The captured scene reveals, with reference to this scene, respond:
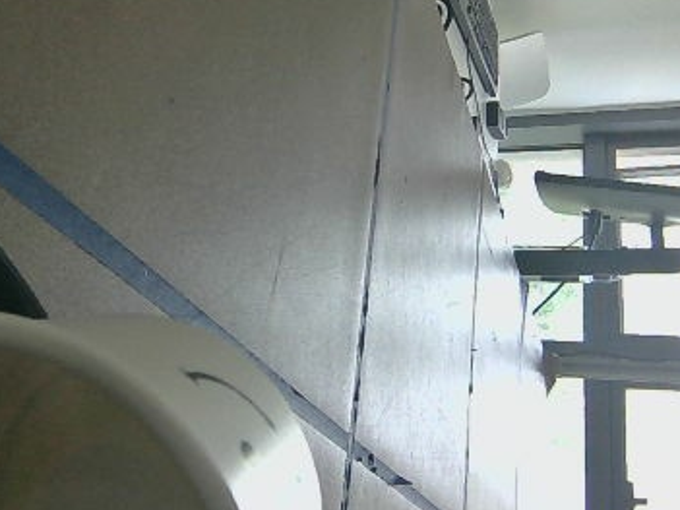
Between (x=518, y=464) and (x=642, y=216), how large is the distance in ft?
1.290

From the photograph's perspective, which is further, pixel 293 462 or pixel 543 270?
pixel 543 270

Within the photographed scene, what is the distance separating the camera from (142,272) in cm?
29.6

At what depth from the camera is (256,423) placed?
0.172 meters

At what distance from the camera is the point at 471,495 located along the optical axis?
91.1cm

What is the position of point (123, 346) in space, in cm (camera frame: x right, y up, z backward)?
(-3.6, -1.5, -14.8)

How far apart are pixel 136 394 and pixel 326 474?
35.9cm

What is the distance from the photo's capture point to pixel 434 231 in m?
0.752

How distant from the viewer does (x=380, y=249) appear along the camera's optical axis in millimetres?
591

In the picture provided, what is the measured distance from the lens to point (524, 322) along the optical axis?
1.328 m

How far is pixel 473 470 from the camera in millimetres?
913

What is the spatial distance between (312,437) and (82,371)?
33.4 centimetres

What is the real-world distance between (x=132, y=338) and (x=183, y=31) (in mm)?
193

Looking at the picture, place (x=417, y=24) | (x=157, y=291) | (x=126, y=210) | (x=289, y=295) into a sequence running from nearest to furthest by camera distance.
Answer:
1. (x=126, y=210)
2. (x=157, y=291)
3. (x=289, y=295)
4. (x=417, y=24)

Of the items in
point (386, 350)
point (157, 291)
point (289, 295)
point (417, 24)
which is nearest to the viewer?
point (157, 291)

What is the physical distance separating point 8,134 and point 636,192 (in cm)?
109.5

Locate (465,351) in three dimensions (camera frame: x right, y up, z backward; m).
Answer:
(0.118, -0.091, -0.887)

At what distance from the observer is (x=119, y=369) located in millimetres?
138

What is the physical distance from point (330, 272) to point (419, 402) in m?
0.237

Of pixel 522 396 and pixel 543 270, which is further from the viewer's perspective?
pixel 543 270

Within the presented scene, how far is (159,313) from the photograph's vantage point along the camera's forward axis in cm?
30.8

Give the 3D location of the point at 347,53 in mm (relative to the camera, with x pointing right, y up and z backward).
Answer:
(5, 117, -519)

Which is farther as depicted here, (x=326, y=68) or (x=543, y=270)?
(x=543, y=270)
